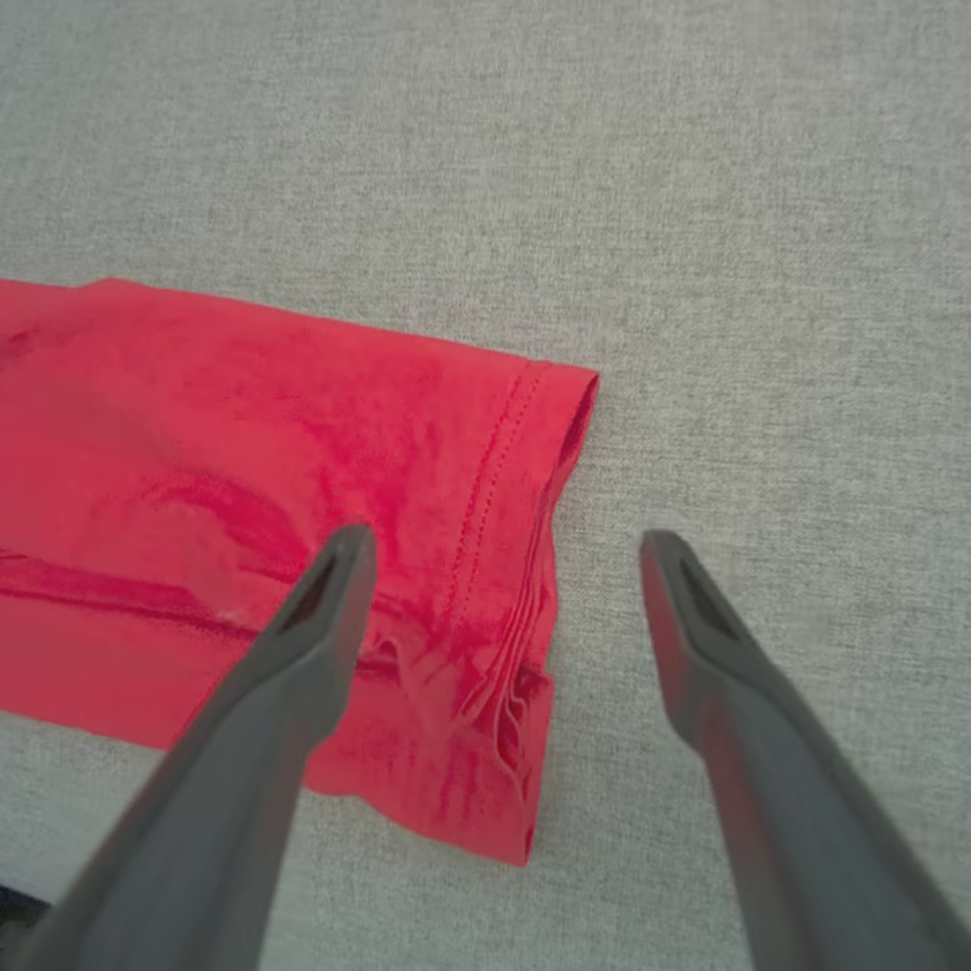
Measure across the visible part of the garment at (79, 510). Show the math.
True span ≈ 14.4 cm
Opposite edges: (39, 719), (124, 281)
Apparent span = √((124 - 39)² + (719 - 281)²) = 446 px
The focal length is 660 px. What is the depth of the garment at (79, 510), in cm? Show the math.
Distance from the camera = focal length × true span / apparent span = 660 × 14.4 / 446 = 21.3 cm
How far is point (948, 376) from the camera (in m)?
0.164
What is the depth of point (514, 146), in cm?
19.9
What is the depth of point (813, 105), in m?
0.182
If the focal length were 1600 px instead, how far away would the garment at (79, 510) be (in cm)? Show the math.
Distance from the camera = focal length × true span / apparent span = 1600 × 14.4 / 446 = 51.7 cm
